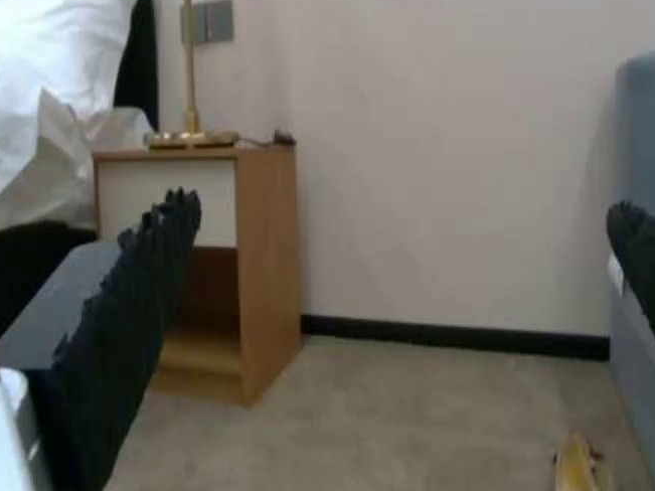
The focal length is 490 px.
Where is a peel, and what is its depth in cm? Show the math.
Location: (586, 483)
Edges: (554, 489), (613, 477)
Size in the image = √((613 − 554)² + (489 − 477)²) = 60 px
Physical size ≈ 10.2 cm
Depth = focal length × physical size / size in the image = 490 × 10.2 / 60 = 83.3 cm
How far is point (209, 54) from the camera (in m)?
1.470
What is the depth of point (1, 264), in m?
1.020
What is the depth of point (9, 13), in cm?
135.2
